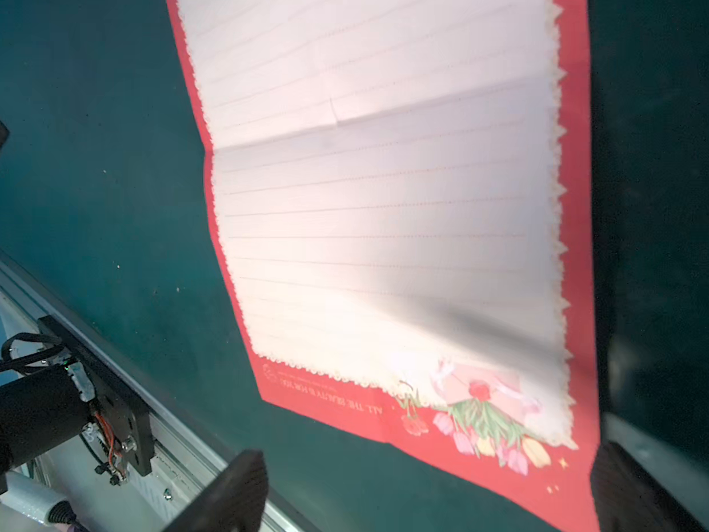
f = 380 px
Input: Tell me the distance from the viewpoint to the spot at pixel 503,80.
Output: Around 9.6 centimeters.
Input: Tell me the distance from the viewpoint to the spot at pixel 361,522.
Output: Around 19.4 centimeters.
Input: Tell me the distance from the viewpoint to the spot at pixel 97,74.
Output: Around 24.5 centimeters.
